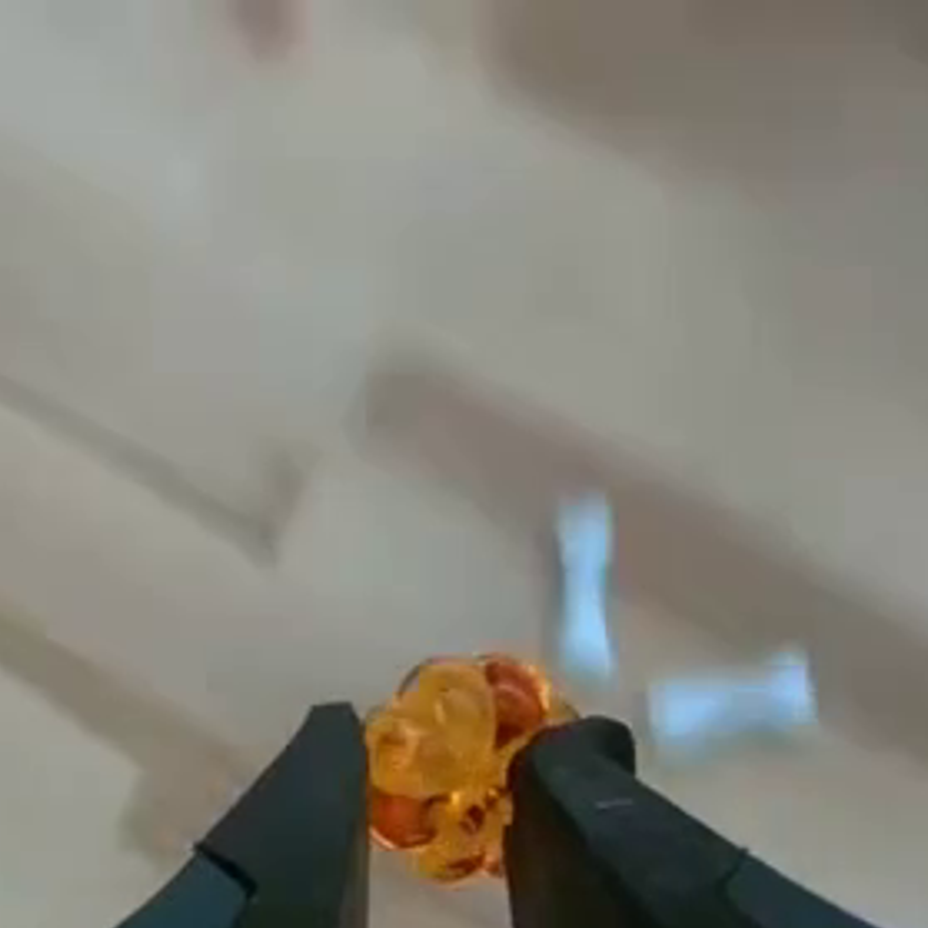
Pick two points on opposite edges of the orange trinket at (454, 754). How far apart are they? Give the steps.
Actual span ≈ 2.1 cm
Endpoints: (410, 853), (498, 656)
Apparent span = √((498 − 410)² + (853 − 656)²) = 216 px
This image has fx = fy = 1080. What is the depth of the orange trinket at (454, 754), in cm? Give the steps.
Depth = focal length × actual span ÷ apparent span = 1080 × 2.1 ÷ 216 = 10.5 cm
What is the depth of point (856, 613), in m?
0.166
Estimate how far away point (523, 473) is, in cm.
17.9
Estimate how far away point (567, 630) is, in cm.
17.5
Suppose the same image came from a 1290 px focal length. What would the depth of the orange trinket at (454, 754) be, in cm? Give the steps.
Depth = focal length × actual span ÷ apparent span = 1290 × 2.1 ÷ 216 = 12.5 cm
